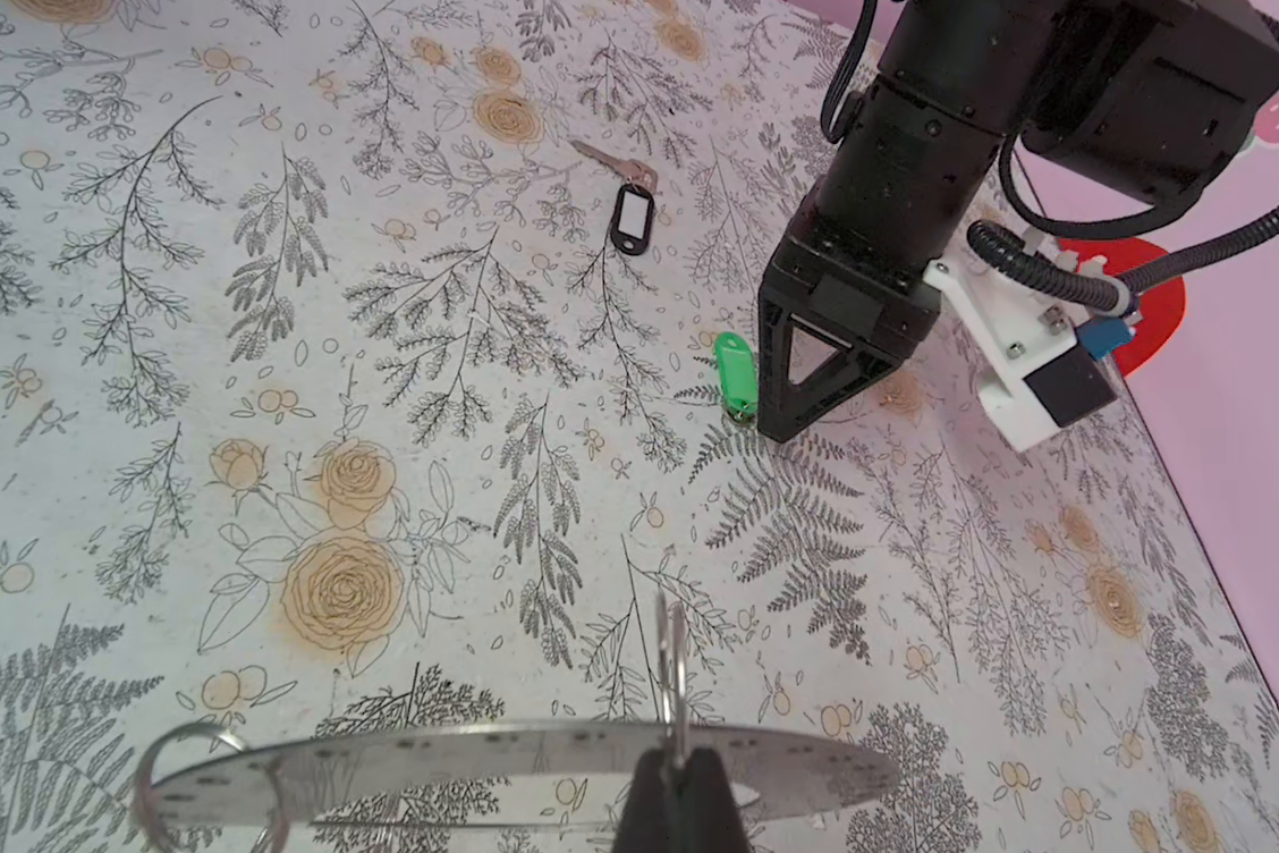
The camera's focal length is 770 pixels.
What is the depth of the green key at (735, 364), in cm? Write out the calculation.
Physical size ≈ 4.8 cm
Opposite edges: (731, 331), (743, 421)
Apparent size = √((743 − 731)² + (421 − 331)²) = 91 px
Depth = focal length × physical size / apparent size = 770 × 4.8 / 91 = 40.6 cm
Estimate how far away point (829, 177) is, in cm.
31.1
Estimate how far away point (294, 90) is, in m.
0.371
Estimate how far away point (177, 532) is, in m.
0.252
